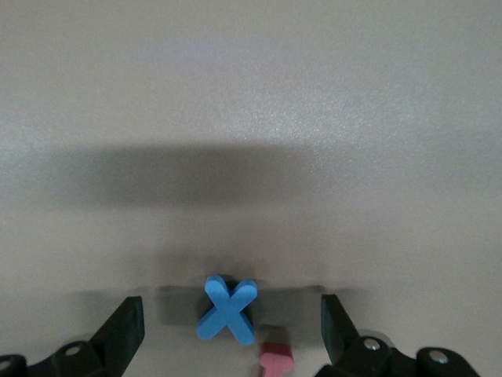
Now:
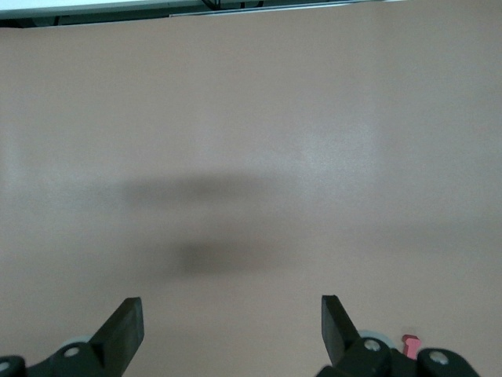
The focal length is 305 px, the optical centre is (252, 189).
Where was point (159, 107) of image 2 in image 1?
out of view
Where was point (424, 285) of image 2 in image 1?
[312, 239]
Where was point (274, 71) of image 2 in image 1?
out of view
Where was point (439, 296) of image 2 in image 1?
[344, 264]
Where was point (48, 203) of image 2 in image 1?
out of view
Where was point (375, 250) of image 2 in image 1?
[197, 152]
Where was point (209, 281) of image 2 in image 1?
out of view
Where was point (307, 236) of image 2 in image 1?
[36, 114]
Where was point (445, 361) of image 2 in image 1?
on the gripper
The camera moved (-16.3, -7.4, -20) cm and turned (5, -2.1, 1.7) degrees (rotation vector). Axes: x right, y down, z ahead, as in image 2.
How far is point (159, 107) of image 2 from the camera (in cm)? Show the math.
In image 1: out of view, so can't triangulate
Depth ≈ 35.2 cm
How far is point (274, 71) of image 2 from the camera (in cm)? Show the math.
In image 1: out of view, so can't triangulate
Depth ≈ 34.6 cm
